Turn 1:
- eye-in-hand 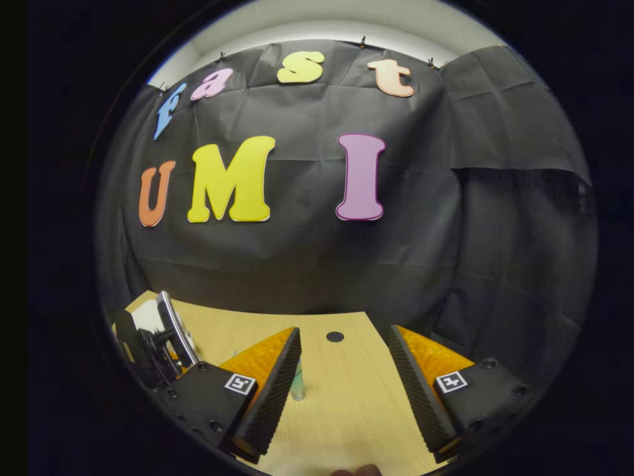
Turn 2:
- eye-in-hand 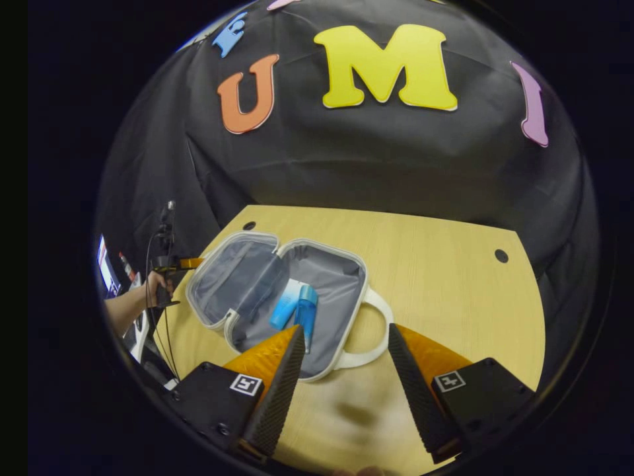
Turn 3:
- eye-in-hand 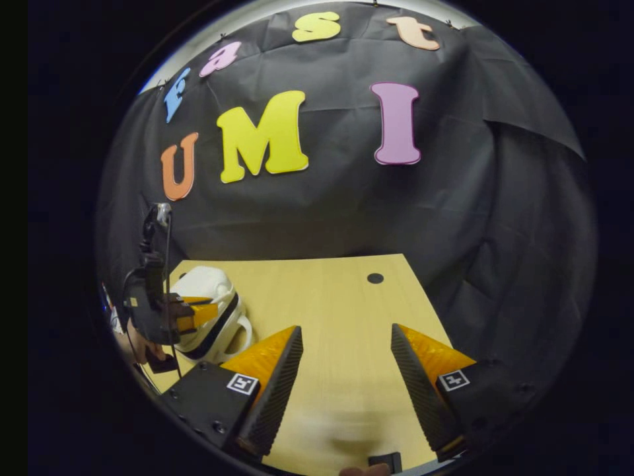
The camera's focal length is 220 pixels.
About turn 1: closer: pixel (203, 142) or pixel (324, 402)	pixel (324, 402)
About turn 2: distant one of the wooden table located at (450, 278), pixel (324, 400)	wooden table located at (450, 278)
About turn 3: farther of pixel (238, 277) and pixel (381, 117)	pixel (238, 277)
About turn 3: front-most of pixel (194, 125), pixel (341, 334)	pixel (341, 334)
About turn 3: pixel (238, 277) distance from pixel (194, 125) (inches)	29
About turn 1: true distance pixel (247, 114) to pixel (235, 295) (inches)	30
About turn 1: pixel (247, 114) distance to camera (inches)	26
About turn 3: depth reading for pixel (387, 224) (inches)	30
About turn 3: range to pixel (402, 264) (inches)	30
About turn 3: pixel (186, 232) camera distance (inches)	33
